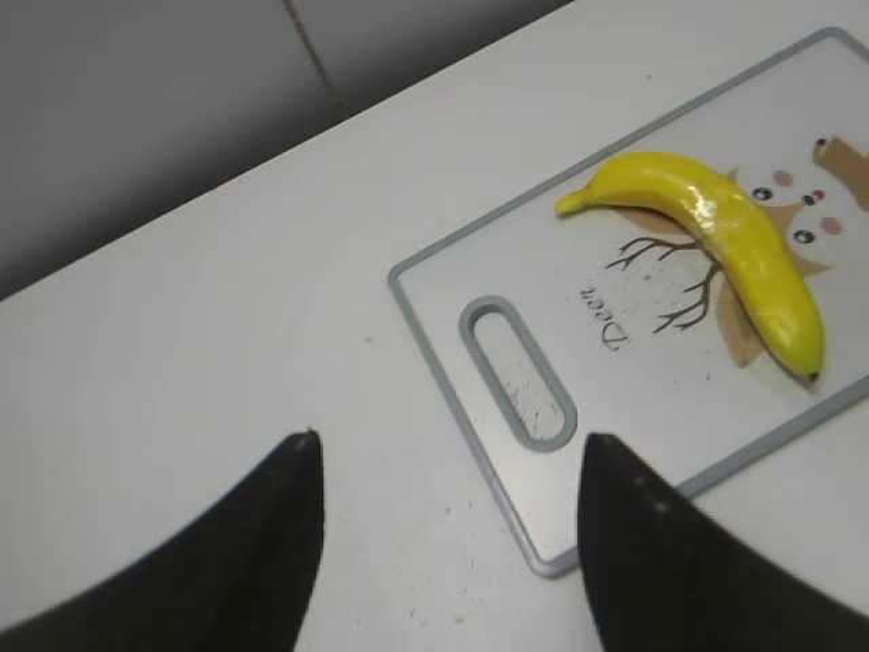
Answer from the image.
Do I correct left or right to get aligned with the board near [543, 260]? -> right
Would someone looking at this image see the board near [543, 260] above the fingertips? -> yes
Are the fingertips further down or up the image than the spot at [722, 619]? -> up
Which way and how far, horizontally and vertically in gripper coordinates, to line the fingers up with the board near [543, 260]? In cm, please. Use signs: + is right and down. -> [7.1, 6.2]
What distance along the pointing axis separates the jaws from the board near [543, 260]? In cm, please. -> 34.5
